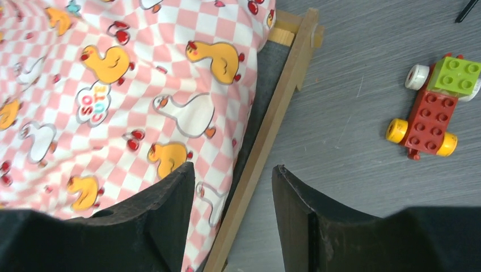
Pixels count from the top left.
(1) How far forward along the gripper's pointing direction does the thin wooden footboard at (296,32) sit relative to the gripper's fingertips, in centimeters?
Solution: 15.8 centimeters
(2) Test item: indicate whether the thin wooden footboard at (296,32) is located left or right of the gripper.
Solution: right
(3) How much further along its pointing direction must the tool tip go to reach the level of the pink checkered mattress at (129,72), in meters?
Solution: 0.113 meters
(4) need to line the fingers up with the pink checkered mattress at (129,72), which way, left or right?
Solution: left
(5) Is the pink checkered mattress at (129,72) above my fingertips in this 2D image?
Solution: yes
